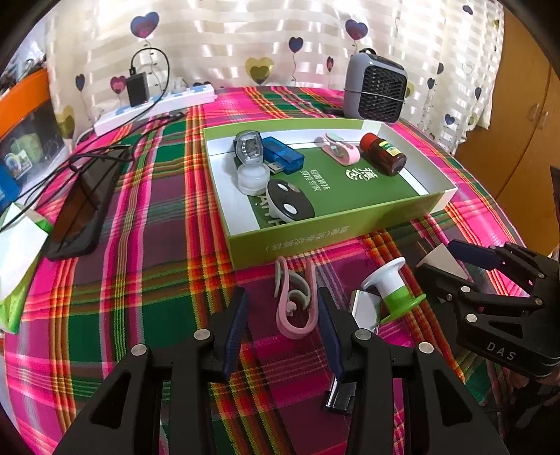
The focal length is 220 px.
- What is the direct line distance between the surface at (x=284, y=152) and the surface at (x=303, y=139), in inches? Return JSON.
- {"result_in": 2.2}
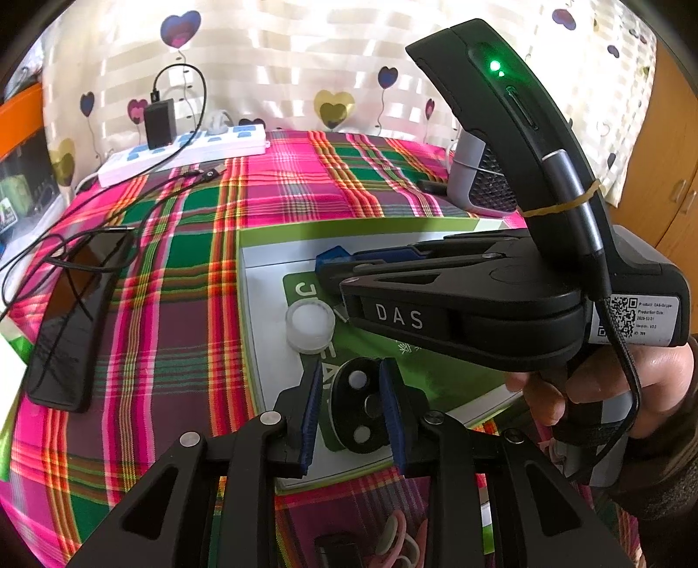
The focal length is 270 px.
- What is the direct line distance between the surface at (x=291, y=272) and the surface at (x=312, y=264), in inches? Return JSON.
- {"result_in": 0.7}
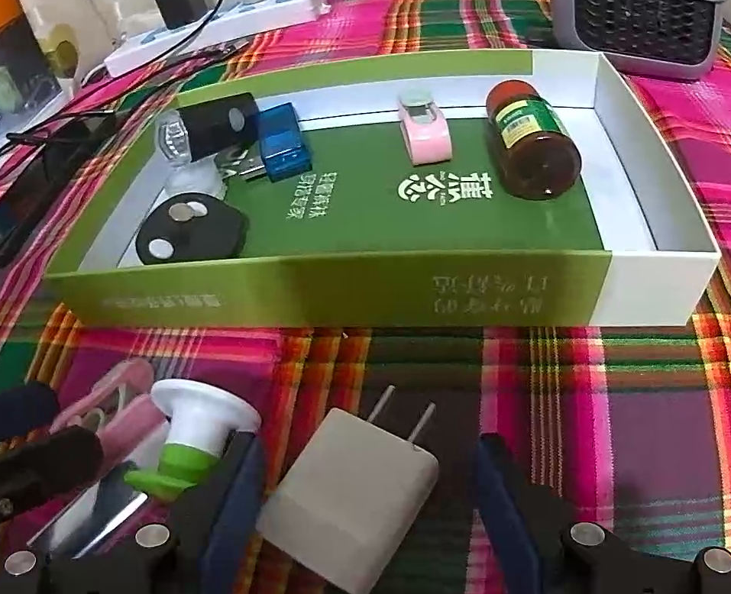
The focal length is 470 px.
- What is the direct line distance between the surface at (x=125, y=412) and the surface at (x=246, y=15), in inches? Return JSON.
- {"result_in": 16.3}
